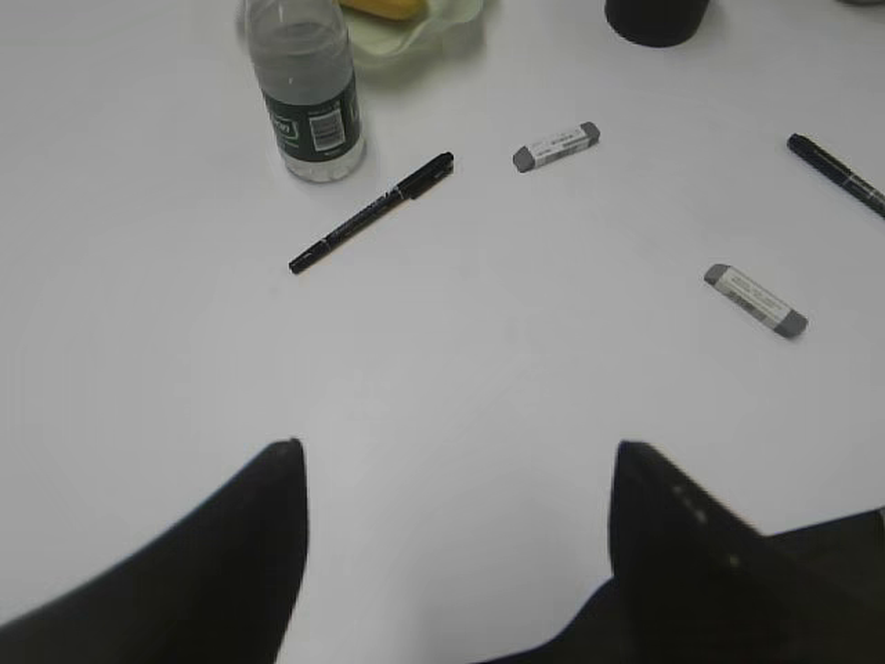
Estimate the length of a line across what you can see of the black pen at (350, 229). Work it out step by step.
Real size: about 13.8 cm
Endpoints: (292, 271), (453, 158)
Apparent size = sqrt((453 - 292)^2 + (271 - 158)^2) = 197 px
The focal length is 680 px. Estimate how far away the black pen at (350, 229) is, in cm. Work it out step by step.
Depth = focal length * real size / apparent size = 680 * 13.8 / 197 = 47.6 cm
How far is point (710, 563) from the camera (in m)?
0.080
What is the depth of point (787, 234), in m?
0.468
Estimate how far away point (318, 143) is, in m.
0.437
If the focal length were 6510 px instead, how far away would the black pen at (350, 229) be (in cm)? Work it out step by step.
Depth = focal length * real size / apparent size = 6510 * 13.8 / 197 = 456.0 cm
